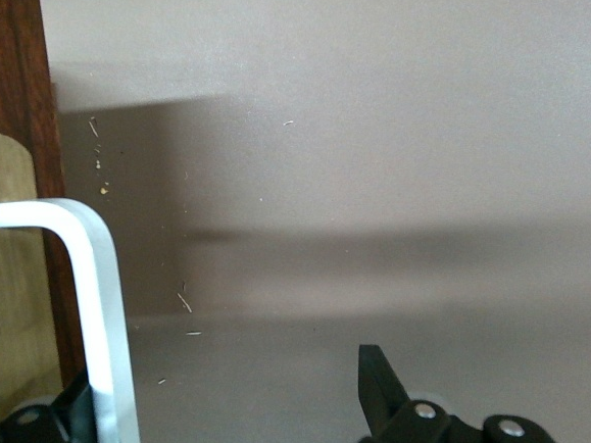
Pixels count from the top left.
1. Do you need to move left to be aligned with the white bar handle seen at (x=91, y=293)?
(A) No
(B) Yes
B
